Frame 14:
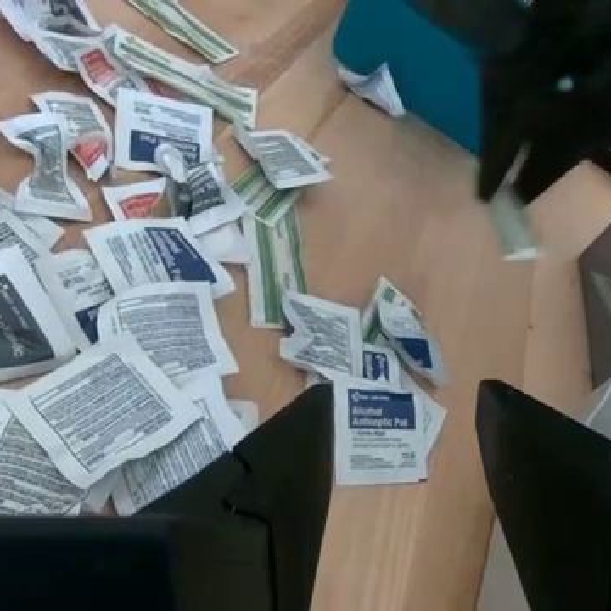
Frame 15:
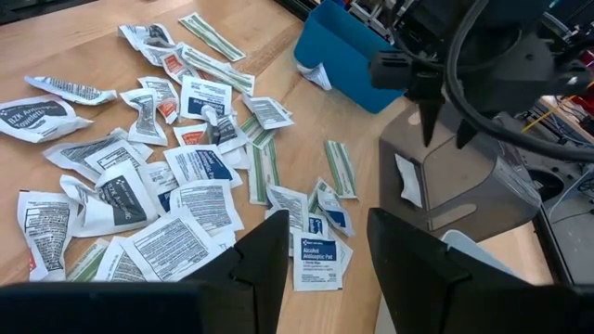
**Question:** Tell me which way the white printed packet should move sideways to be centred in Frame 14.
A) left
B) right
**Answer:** B

